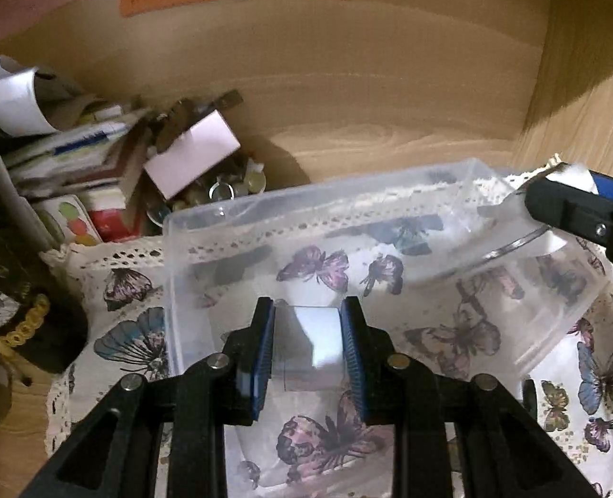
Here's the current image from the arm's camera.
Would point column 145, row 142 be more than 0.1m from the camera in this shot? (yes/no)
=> yes
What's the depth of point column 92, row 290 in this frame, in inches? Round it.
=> around 8in
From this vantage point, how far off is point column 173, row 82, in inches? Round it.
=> around 8in
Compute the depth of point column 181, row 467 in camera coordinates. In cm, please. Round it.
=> around 4cm
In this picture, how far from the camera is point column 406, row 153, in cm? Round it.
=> around 34cm
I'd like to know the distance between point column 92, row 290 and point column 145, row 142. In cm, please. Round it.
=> around 13cm
